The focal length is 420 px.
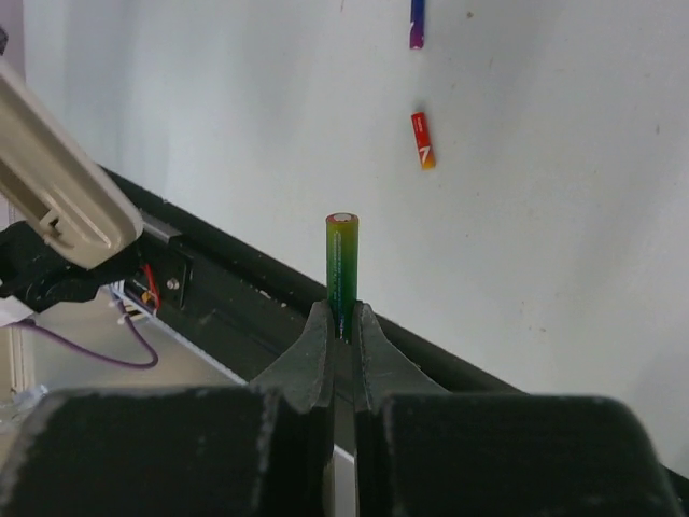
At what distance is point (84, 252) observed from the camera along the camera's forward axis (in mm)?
172

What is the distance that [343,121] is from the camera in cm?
35.8

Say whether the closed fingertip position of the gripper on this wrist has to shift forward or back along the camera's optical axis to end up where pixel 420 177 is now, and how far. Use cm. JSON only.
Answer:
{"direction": "forward", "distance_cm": 18.9}

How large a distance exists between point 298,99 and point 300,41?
0.05 metres

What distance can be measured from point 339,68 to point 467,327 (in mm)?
240

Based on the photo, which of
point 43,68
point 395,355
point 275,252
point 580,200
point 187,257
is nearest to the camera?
point 395,355

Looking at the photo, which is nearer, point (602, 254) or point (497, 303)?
point (602, 254)

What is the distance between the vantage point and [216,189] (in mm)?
447

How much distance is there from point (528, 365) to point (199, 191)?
1.208ft

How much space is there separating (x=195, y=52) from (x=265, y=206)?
17.0cm

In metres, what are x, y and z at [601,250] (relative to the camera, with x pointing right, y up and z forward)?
(0.175, 0.007, 0.289)

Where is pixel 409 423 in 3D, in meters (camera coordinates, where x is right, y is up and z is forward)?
(0.005, -0.013, 0.032)

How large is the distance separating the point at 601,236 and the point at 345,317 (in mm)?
242

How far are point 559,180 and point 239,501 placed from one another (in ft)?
1.03

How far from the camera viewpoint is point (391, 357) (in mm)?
94

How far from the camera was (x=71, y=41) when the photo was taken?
510 millimetres

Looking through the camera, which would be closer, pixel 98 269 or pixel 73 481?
pixel 73 481

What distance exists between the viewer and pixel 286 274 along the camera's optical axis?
0.43 meters

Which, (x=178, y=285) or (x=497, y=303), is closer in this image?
(x=497, y=303)

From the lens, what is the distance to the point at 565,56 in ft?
0.90

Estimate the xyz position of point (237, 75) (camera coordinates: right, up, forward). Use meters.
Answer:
(-0.107, 0.177, 0.401)

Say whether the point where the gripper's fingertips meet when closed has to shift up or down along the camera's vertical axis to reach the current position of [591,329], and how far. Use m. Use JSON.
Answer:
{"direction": "down", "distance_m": 0.033}

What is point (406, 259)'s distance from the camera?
361 millimetres

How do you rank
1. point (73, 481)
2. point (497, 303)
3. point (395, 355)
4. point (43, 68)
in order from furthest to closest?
point (43, 68), point (497, 303), point (395, 355), point (73, 481)

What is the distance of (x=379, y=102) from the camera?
0.34 metres

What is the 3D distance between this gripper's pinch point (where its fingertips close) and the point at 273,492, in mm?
113

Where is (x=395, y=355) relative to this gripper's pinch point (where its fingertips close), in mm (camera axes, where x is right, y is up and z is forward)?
(12, -4, -56)
